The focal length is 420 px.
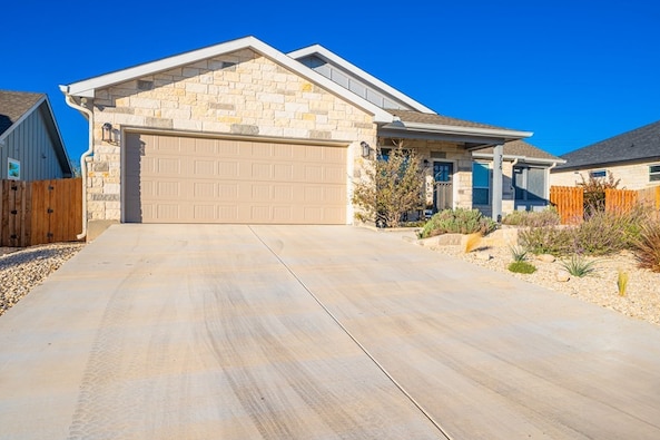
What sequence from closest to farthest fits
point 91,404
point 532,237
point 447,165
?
point 91,404
point 532,237
point 447,165

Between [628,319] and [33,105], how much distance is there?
1800 cm

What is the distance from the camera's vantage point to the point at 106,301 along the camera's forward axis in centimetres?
430

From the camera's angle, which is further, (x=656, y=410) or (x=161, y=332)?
(x=161, y=332)

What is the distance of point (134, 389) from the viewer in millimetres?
2692

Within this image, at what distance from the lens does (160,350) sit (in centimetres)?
325

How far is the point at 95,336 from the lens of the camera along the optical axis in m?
3.45

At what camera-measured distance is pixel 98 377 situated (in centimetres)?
283

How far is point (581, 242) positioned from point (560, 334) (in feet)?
16.1

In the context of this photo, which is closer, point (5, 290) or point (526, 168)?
point (5, 290)

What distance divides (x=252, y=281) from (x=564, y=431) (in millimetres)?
3669

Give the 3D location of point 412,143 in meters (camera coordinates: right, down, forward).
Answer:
(2.72, -2.54, 13.83)

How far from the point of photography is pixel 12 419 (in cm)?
233

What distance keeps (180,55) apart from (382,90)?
7878 millimetres

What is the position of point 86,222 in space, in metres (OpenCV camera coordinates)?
(-5.31, 0.05, 8.97)

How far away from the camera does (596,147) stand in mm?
25940

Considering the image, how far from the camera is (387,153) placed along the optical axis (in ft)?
43.9

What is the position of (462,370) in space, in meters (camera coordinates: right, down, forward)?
(0.99, 1.12, 3.15)

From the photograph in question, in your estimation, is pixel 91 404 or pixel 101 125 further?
pixel 101 125

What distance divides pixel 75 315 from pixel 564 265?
21.6 ft

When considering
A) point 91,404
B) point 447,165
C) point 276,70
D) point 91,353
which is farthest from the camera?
point 447,165

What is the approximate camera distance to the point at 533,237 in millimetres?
8053

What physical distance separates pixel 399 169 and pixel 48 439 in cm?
968
